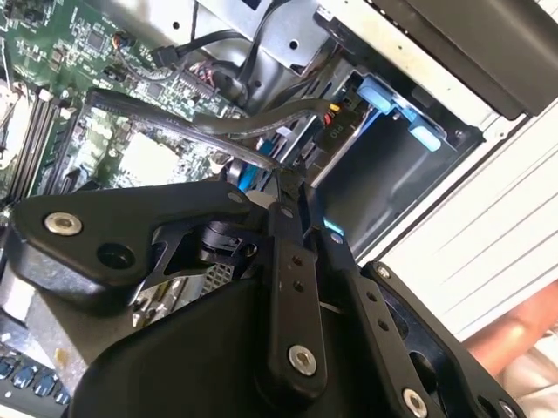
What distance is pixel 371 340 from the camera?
0.245ft

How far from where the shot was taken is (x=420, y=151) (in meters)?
0.21

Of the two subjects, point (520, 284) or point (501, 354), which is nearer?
point (520, 284)

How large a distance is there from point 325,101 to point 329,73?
0.05 m

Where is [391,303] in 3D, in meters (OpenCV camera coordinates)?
(0.035, 0.029, 0.106)

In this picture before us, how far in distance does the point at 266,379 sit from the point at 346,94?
5.54 inches

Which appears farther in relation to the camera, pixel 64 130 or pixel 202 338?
pixel 64 130

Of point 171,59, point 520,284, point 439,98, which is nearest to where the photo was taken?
point 439,98

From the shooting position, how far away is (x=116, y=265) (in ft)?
0.23

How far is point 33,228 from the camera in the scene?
2.52 inches

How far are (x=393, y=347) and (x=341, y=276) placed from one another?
0.088ft

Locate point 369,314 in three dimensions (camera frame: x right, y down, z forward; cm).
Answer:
(2.2, 2.6, 8.3)

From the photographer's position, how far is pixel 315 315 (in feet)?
0.25

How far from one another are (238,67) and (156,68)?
0.07 m

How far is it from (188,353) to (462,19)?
0.487ft

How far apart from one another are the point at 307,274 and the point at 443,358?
1.65 inches

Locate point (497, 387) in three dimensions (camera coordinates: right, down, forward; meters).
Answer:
(0.054, 0.044, 0.084)

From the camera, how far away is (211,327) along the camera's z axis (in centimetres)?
7.0

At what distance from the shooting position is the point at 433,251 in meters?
0.38

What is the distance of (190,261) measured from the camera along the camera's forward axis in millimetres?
101

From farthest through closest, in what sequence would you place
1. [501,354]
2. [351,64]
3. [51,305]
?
[501,354] > [351,64] > [51,305]

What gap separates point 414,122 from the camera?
0.17 m
